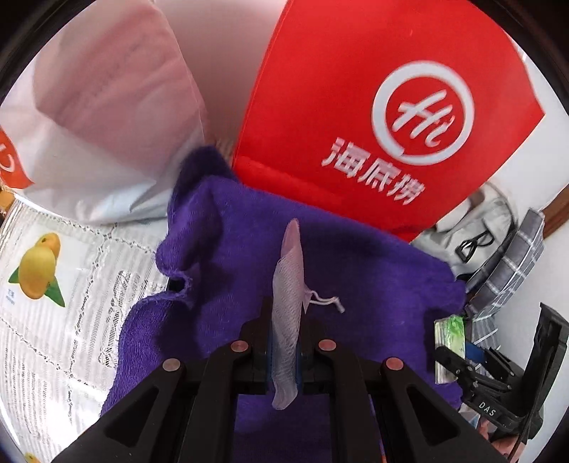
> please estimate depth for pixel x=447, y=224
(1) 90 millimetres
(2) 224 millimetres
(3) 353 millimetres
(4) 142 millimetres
(2)
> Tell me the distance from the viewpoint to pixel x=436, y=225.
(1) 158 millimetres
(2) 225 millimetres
(2)
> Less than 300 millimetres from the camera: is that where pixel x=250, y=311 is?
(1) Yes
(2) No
(1)
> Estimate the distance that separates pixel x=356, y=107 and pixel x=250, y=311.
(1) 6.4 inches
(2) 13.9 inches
(1)
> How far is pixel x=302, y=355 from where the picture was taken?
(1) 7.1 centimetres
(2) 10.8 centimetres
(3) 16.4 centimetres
(1)
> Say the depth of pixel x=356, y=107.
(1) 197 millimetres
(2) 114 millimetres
(2)
